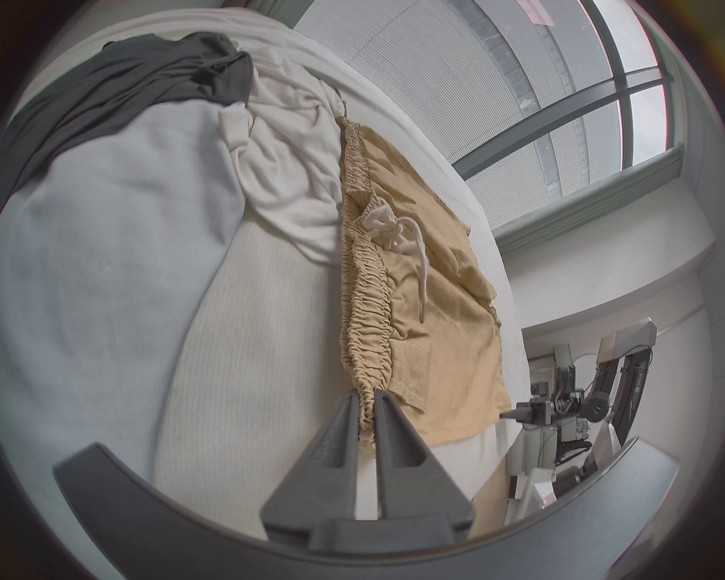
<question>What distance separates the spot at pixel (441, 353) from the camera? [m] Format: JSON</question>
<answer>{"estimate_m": 0.210}</answer>
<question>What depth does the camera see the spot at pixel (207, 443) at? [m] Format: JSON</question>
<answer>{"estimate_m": 0.066}</answer>
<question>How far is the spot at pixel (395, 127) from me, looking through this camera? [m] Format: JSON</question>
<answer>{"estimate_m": 0.445}</answer>
